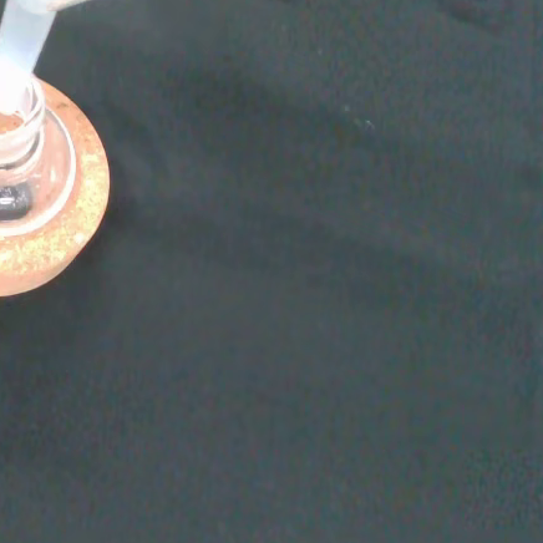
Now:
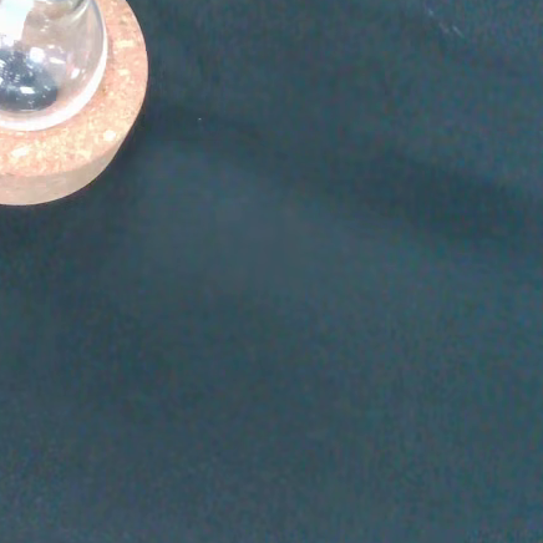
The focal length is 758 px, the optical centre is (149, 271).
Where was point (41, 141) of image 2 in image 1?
[21, 246]
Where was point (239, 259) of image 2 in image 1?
[193, 334]
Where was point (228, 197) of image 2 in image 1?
[181, 279]
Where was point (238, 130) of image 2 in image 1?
[187, 219]
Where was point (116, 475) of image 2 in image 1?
[93, 534]
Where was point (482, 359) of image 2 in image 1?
[402, 411]
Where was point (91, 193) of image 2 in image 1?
[62, 282]
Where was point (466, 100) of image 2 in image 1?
[380, 184]
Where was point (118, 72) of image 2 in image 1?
[85, 183]
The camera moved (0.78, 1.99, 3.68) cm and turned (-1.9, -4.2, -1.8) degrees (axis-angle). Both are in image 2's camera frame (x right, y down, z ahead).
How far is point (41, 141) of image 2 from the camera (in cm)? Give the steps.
In image 1: (21, 246)
Lens distortion: small
With the camera's turn undone = (21, 246) rotated by (1.9, 4.2, 1.8) degrees = (79, 218)
Parallax in y = 218 - 141 = 77 px
Pixels from centre = 218 - 271 = -53 px
Depth = (focal length * move down - pixels from centre * move ahead) / parallax = (758 * 1.99 - (-53) * 3.68) / 77 = (1508.42 - (-195.04)) / 77 = 1703.46 / 77 = 22.1 cm
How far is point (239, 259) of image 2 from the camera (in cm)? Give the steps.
In image 1: (193, 334)
Lens distortion: small
With the camera's turn undone = (193, 334) rotated by (1.9, 4.2, 1.8) degrees = (247, 311)
Parallax in y = 311 - 259 = 52 px
Pixels from centre = 311 - 271 = 40 px
Depth = (focal length * move down - pixels from centre * move ahead) / parallax = (758 * 1.99 - 40 * 3.68) / 52 = (1508.42 - 147.2) / 52 = 1361.22 / 52 = 26.2 cm
